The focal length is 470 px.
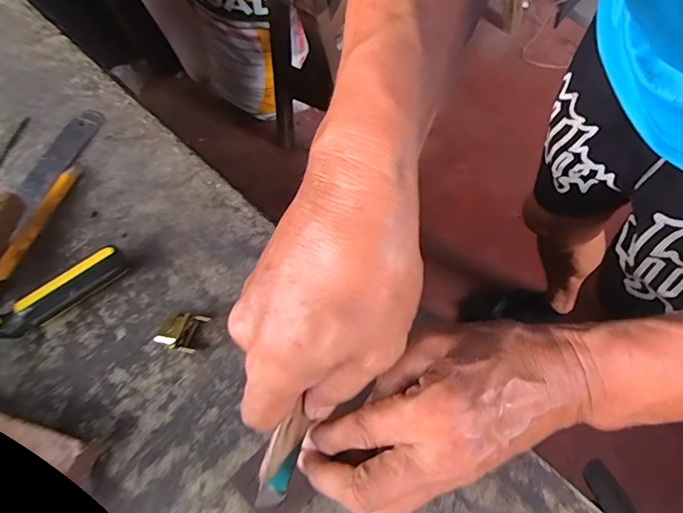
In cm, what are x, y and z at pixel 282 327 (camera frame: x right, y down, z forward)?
(-2.1, 2.6, 17.9)

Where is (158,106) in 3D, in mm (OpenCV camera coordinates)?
(-614, -506, 1665)

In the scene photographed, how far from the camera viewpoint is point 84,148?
40.3 centimetres

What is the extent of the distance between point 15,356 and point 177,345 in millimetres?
110

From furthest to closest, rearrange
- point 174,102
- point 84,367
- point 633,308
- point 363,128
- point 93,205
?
point 174,102
point 633,308
point 93,205
point 84,367
point 363,128

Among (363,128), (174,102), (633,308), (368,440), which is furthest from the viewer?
(174,102)

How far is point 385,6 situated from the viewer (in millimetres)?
180

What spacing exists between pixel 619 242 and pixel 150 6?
1798 millimetres

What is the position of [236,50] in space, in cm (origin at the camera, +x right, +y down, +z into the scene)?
(-29.4, -58.5, 138.0)

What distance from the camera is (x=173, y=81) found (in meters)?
1.684

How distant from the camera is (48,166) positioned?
39.5 cm

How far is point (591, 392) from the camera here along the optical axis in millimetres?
212

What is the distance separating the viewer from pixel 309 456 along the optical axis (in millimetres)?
246

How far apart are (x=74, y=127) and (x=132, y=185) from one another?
0.292ft

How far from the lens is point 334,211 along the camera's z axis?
6.72 inches

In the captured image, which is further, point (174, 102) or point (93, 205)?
point (174, 102)

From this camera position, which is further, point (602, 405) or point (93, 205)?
point (93, 205)

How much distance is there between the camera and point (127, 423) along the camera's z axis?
291 mm

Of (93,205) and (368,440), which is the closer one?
(368,440)

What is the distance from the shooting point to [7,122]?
16.83 inches

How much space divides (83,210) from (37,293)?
0.269 feet

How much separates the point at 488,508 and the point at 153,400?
202 mm

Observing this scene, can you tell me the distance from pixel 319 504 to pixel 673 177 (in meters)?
0.437
